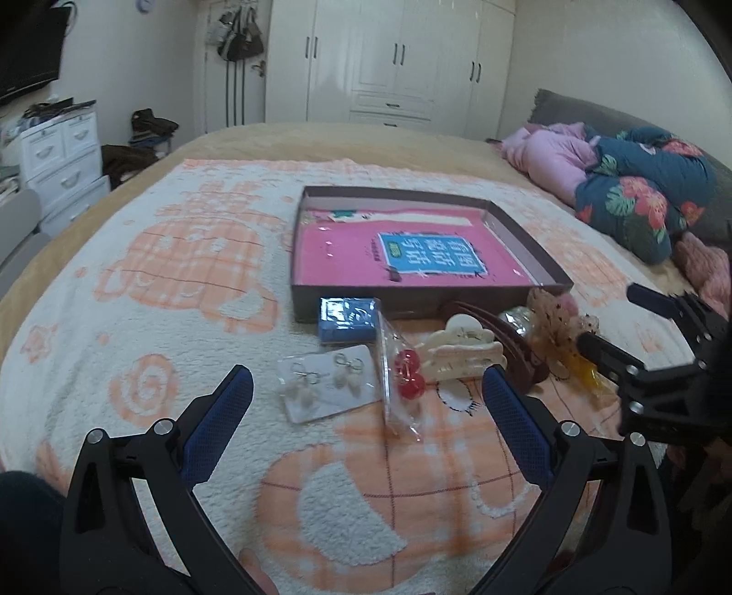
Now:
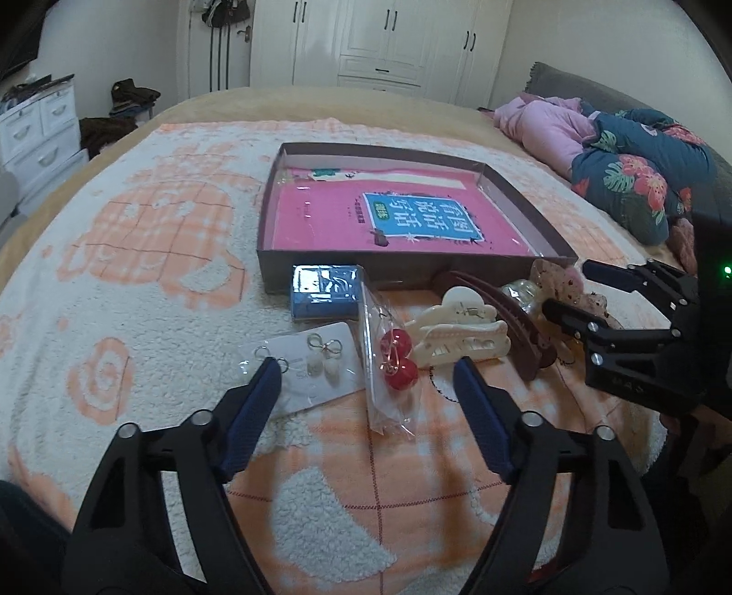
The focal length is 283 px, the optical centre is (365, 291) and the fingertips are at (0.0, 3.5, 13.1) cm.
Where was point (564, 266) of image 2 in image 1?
[559, 292]
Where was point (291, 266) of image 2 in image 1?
[319, 298]
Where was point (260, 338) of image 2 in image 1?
[293, 357]
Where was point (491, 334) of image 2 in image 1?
[487, 353]
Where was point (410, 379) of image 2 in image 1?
[418, 391]
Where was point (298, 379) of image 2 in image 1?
[326, 390]
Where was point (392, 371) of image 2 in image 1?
[404, 383]
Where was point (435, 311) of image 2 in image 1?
[440, 335]
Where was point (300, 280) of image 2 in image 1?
[328, 310]
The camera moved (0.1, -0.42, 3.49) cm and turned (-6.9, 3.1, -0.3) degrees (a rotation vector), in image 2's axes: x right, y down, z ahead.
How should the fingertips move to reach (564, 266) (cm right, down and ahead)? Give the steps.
Same point in image 1: (559, 292)
Lens distortion: large, but it mostly cancels out here
With the camera's turn undone = (559, 292) rotated by (6.9, -3.1, 0.3) degrees = (539, 259)
Shift in x = 539 − 564 = -25 px
Pixels from centre = 539 − 365 = 174 px
Depth = (focal length × move right − pixels from centre × move ahead) / shift = (283 × 0.1 − 174 × 3.49) / (-25) = (28.3 − 607.26) / (-25) = -578.96 / (-25) = 23.2 cm
Right of the camera ≈ 20.1 cm
Down from the camera ≈ -2.5 cm
Offset = (right, down, depth) − fingertips = (20.1, -2.5, 23.2) − (0.0, 3.5, 13.1) = (20.1, -6.0, 10.1) cm
Would the fingertips close on that exact spot? no
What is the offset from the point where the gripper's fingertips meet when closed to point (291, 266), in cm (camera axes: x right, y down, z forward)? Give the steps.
Same point in image 1: (319, 298)
Lens distortion: too large to triangulate
Depth by eye ≈ 17.8 cm
Right of the camera = (x − centre x) × depth / focal length = (291 − 365) × 17.8 / 283 = -4.7 cm
Down from the camera = (y − centre y) × depth / focal length = (266 − 291) × 17.8 / 283 = -1.6 cm
Offset = (right, down, depth) − fingertips = (-4.7, -1.6, 17.8) − (0.0, 3.5, 13.1) = (-4.7, -5.1, 4.7) cm
Would the fingertips close on that exact spot? no
